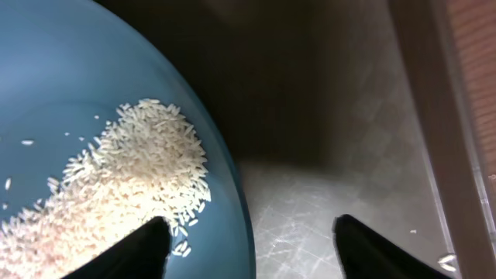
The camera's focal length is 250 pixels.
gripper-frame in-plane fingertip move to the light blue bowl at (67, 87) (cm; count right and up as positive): [-9.6, 3.9]
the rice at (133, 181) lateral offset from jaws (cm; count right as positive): -6.0
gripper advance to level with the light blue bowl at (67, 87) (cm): 6.0
